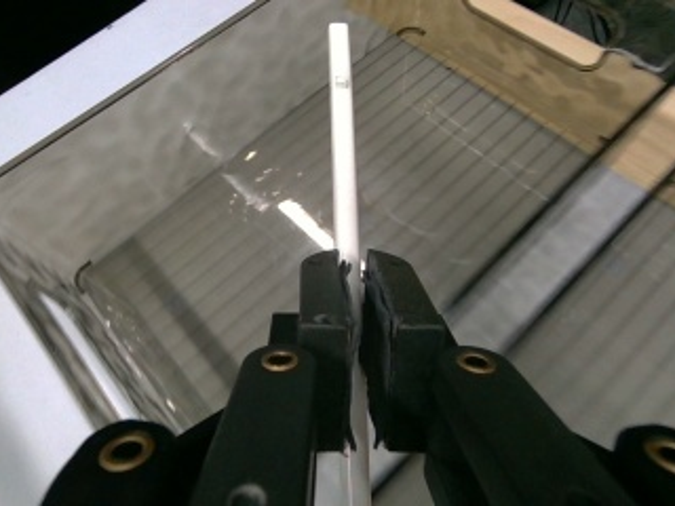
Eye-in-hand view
So which is further, pixel (290,386) or pixel (650,230)?

pixel (650,230)

Pixel (589,119) is how far from pixel (667,418)? Roughly is fine.

0.15 m

Please report the distance between the lens and pixel (589,119). Roughly is fine.

0.25 m

Find the depth of pixel (667,418). Roughly is fine.

0.19 m

